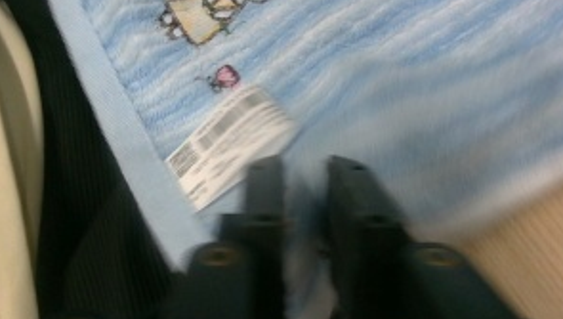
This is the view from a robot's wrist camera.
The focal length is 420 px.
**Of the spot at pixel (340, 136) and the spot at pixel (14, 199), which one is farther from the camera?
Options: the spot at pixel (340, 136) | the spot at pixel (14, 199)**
the spot at pixel (14, 199)

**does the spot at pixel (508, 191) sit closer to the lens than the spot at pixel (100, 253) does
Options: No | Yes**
Yes

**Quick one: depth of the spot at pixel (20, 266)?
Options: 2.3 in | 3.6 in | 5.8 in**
5.8 in

